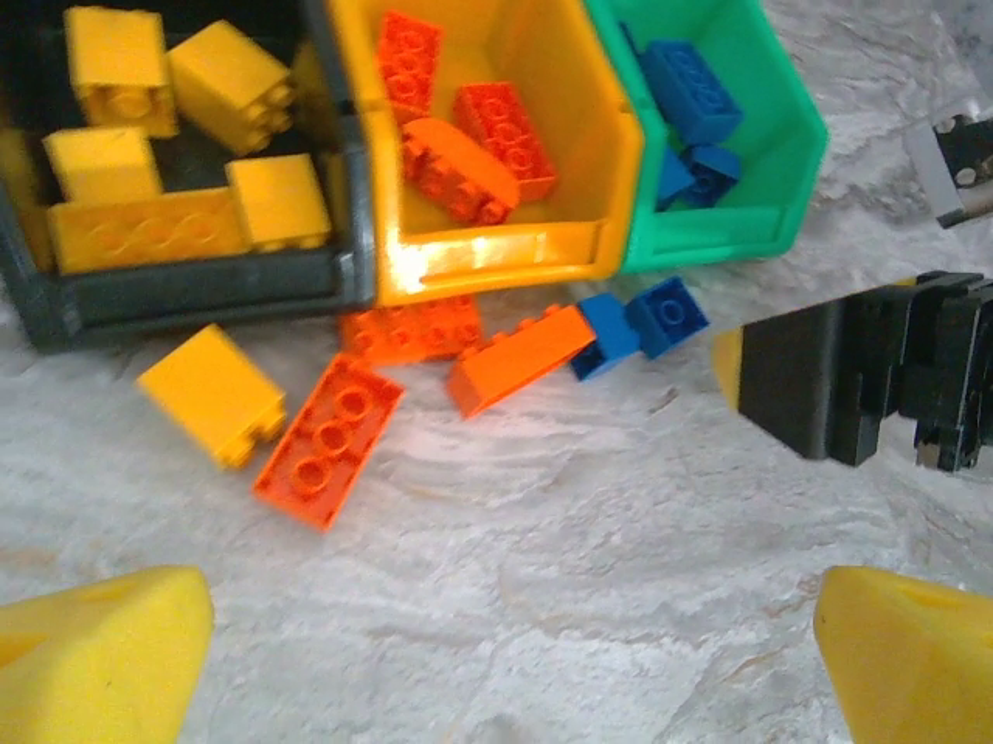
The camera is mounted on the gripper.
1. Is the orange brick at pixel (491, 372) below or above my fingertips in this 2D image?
In the 2D image, the orange brick at pixel (491, 372) is above the fingertips.
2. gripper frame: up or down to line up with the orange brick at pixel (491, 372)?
To aim directly at the orange brick at pixel (491, 372), the end effector must shift, in its own frame, down.
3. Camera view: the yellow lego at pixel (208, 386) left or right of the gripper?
To reach the yellow lego at pixel (208, 386), the hand has to go left.
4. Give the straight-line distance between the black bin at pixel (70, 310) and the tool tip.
From the end effector fingertips to the black bin at pixel (70, 310) it is 0.193m.
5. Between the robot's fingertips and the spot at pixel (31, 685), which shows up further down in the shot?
The spot at pixel (31, 685) is further down in the shot.
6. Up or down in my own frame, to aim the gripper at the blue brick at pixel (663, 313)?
In the gripper's frame, pointing straight at the blue brick at pixel (663, 313) requires the gripper to move down.
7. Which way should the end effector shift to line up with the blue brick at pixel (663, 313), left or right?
Measured against the claw, the blue brick at pixel (663, 313) lies right.
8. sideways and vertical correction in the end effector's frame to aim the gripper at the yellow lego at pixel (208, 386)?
The alignment correction needed for the yellow lego at pixel (208, 386) in the end effector's frame is 0.108m left and 0.026m down.
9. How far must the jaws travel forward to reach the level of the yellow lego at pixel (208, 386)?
The along-axis distance from the fingertips to the yellow lego at pixel (208, 386) works out to 0.123m.
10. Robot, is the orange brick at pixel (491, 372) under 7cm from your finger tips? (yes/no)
no
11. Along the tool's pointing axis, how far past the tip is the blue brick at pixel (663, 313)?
Moving straight along its axis, the tool tip reaches the level of the blue brick at pixel (663, 313) after 0.224m.
